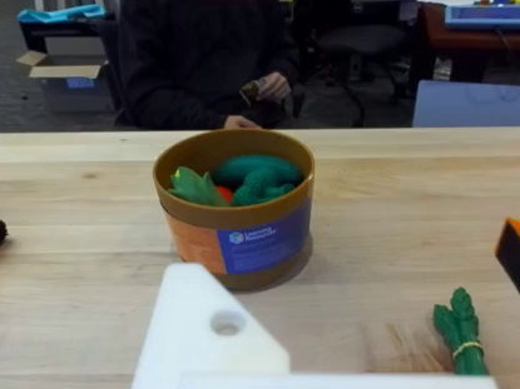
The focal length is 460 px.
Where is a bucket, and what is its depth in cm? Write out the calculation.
Location: (246, 240)
Edge pixels: (164, 209), (310, 209)
Size in the image = 310 - 164 = 146 px
True size: about 11.9 cm
Depth = focal length * true size / size in the image = 460 * 11.9 / 146 = 37.5 cm
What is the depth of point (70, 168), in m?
0.590
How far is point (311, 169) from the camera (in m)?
0.393
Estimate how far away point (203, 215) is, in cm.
34.5
